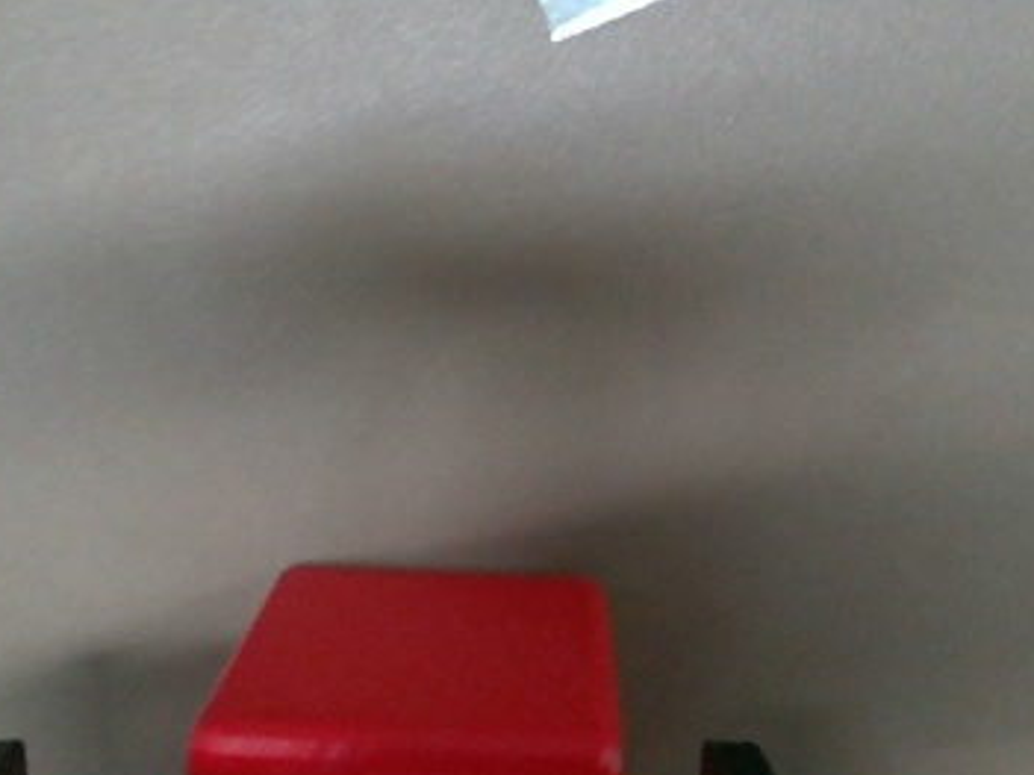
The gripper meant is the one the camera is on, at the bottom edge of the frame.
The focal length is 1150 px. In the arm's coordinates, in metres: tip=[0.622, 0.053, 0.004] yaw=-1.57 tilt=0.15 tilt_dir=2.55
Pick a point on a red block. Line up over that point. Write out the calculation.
Red block: at (408, 735)
Going straight down, the gripper lands at: (367, 768)
Offset right in the picture ≈ 0.010 m
Offset up in the picture ≈ 0.024 m
Picture right, in the arm's axes = (cos(yaw), sin(yaw)) = (cos(-1.57), sin(-1.57)) = (0.001, -1.000)
Picture up, in the arm's axes = (-sin(yaw), cos(yaw)) = (1.000, 0.001)
Move = offset right × picture right + offset up × picture up = 0.010 × (0.001, -1.000) + 0.024 × (1.000, 0.001) = (0.024, -0.010) m
New position = tip + move = (0.622, 0.053) + (0.024, -0.010) = (0.646, 0.043) m
Distance to move = √(0.024² + (-0.010)²) = 0.026 m
Already lined up (within 0.02 m)? 0.026 ≥ 0.02, so no
